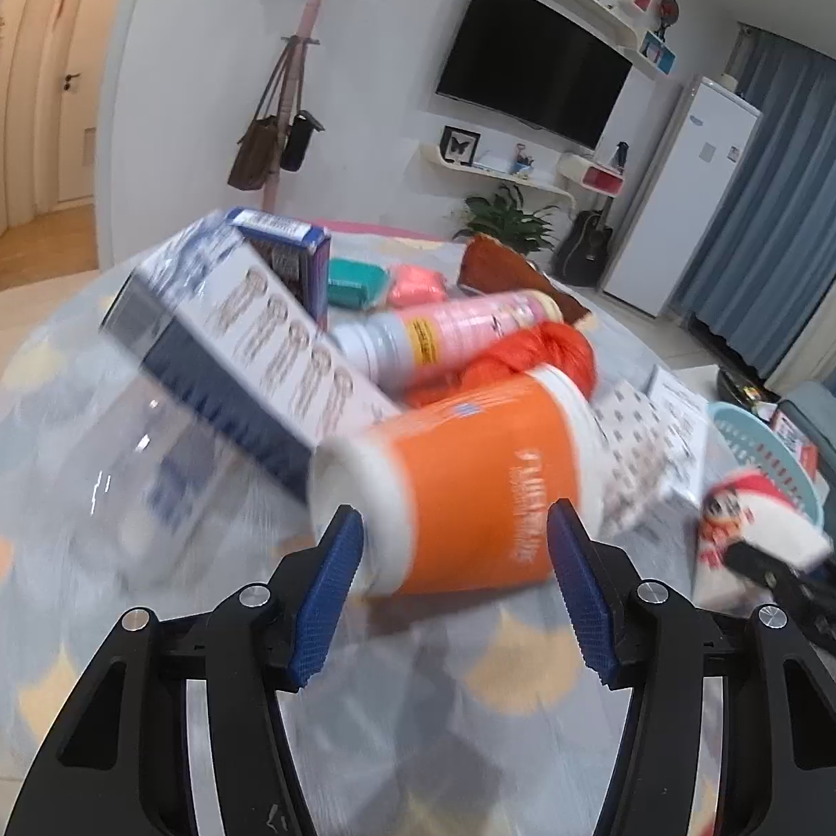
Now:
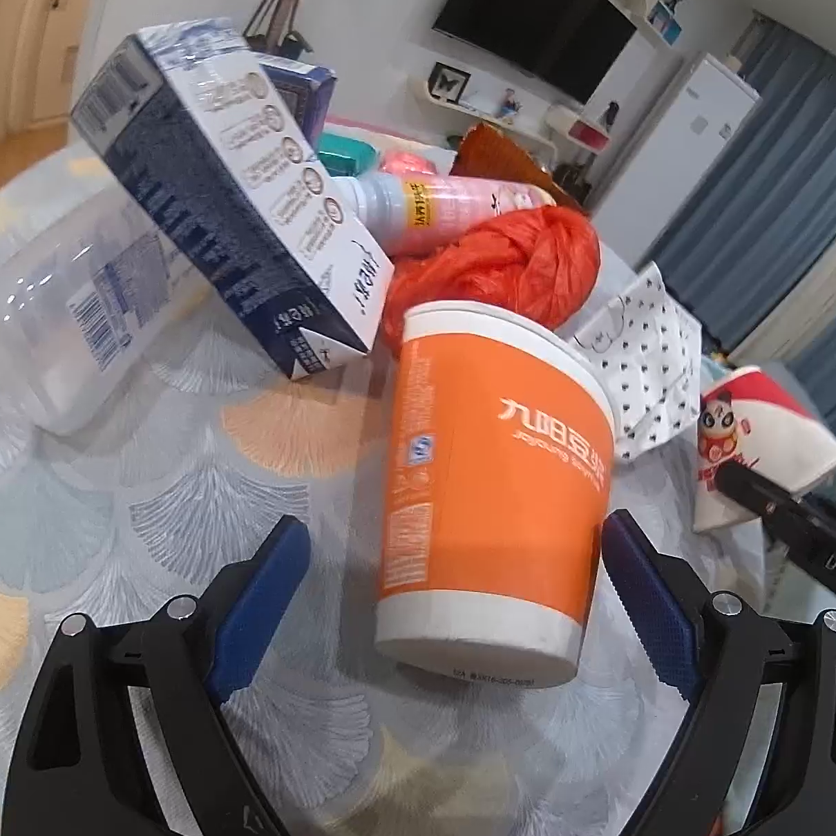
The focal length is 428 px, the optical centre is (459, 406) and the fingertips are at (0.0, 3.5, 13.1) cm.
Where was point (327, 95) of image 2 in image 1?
[325, 255]
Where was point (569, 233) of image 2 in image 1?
[562, 353]
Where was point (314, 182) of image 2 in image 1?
[323, 360]
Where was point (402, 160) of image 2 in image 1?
[410, 279]
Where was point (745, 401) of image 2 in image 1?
[748, 493]
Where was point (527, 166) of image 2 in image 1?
[527, 271]
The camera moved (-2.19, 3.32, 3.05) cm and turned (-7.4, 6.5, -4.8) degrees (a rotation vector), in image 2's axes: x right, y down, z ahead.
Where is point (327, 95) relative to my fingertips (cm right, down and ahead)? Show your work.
Match in image 1: (325, 255)
Lens distortion: too large to triangulate
Depth ≈ 15.2 cm
Right of the camera ≈ -6.1 cm
Down from the camera ≈ -14.4 cm
Offset = (right, down, depth) - fingertips = (-6.1, -14.4, 15.2) - (0.0, 3.5, 13.1) = (-6.1, -17.9, 2.1) cm
Between the fingers? no
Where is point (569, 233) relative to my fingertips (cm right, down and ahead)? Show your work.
Match in image 1: (562, 353)
Lens distortion: too large to triangulate
Depth ≈ 20.8 cm
Right of the camera ≈ 5.8 cm
Down from the camera ≈ -9.2 cm
Offset = (right, down, depth) - fingertips = (5.8, -9.2, 20.8) - (0.0, 3.5, 13.1) = (5.8, -12.7, 7.7) cm
Between the fingers? no
